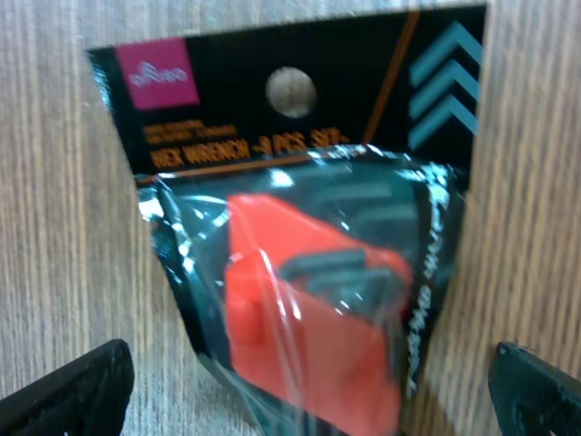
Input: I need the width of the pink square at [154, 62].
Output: approximately 1.4 cm
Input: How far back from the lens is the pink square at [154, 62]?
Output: approximately 8.2 cm
